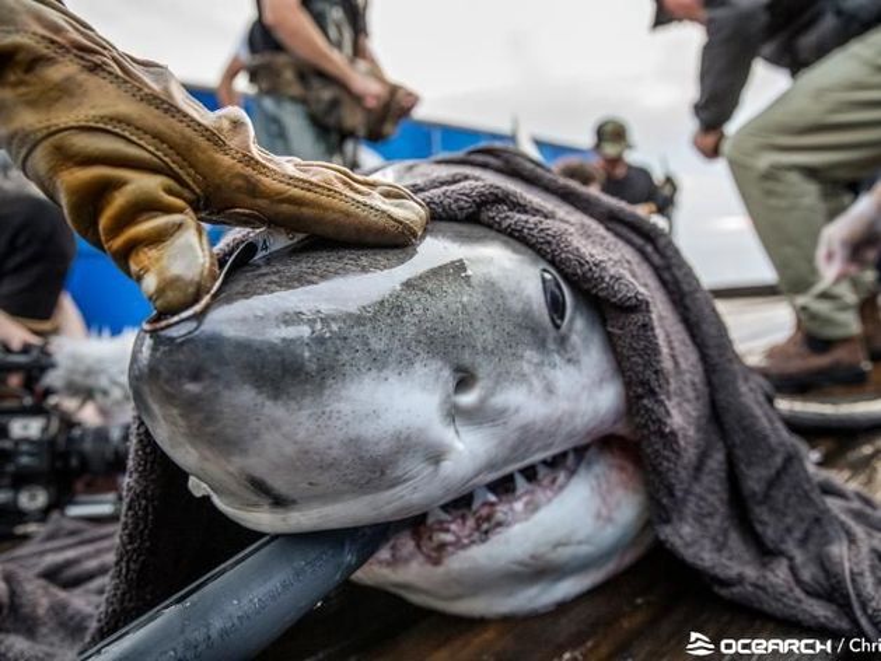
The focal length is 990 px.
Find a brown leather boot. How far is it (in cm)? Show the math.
Position in the image: (814, 363)
Edges: (751, 366), (867, 359)
Apparent span = sqrt((867 - 751)^2 + (366 - 359)^2) = 116 px
True span: about 27.0 cm
Distance from the camera = focal length * true span / apparent span = 990 * 27.0 / 116 = 230.4 cm
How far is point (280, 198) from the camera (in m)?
1.058
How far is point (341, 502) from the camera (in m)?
1.082
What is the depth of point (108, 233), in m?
1.022
